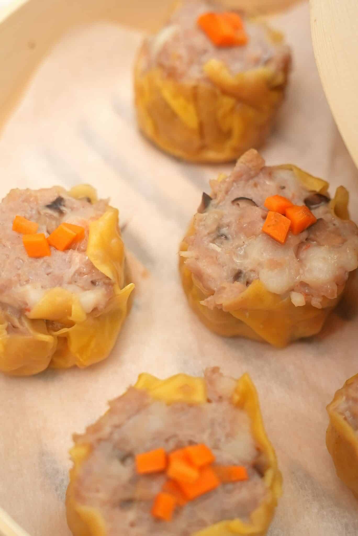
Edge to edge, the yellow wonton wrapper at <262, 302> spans 4.3 cm.
